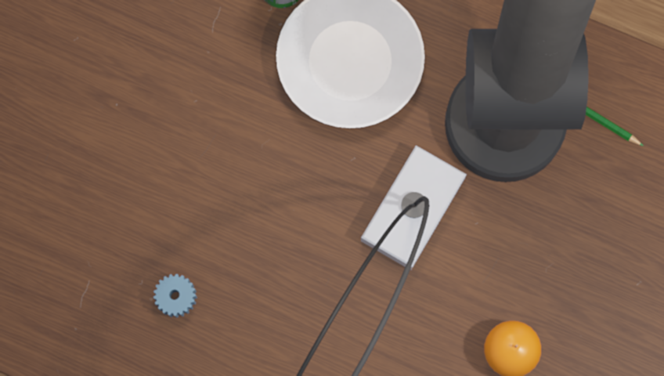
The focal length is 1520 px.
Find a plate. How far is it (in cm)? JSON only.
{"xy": [350, 59], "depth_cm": 179.4}
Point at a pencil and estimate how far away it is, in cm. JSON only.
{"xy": [611, 126], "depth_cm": 177.3}
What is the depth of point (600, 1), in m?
2.707
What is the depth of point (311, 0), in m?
1.789
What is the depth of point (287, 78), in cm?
177.3
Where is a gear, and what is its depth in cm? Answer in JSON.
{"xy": [169, 290], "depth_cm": 172.3}
